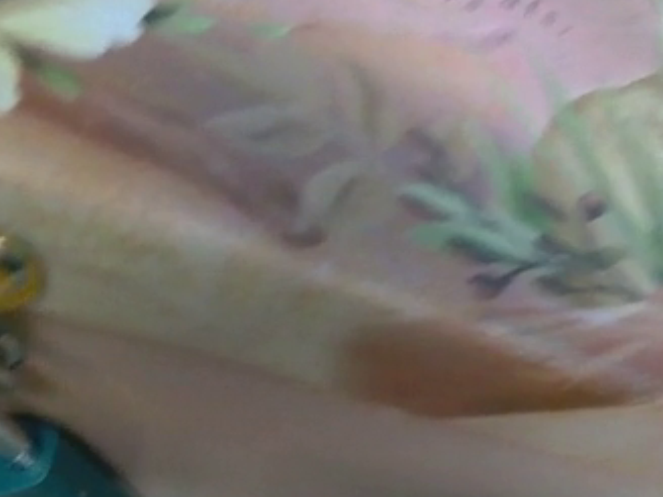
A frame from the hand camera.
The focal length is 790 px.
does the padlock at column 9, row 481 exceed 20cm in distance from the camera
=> Nope
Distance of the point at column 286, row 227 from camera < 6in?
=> Yep
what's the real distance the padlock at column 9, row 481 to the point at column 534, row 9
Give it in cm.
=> approx 8.9cm
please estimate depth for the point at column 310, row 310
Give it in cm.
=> 6.9cm or so.
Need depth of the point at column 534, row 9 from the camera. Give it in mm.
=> The depth is 106mm.
